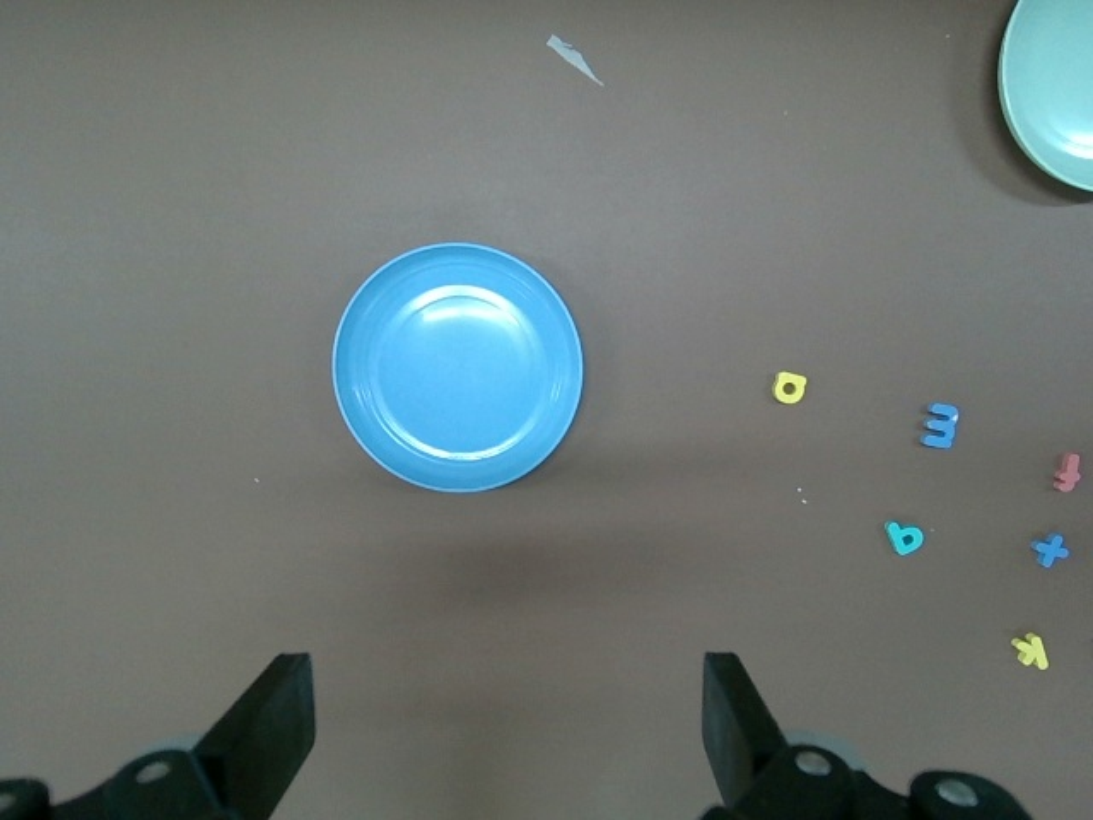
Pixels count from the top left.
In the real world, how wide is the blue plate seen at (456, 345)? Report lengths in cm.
19.6cm wide.

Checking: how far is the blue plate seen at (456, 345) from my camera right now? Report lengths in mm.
Looks like 536mm.

